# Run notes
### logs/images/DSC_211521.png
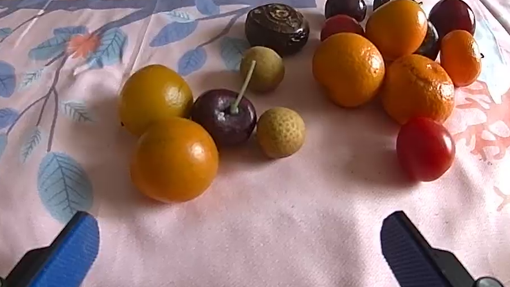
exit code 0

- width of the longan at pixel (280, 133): 0.9 in.
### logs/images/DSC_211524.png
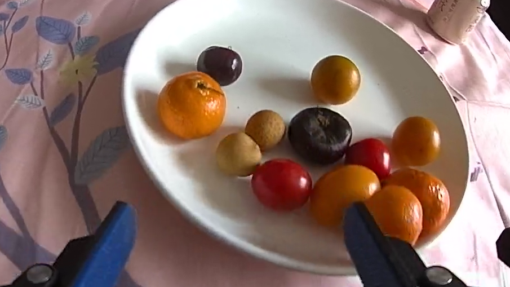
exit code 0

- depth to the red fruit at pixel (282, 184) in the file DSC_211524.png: 7.0 in.
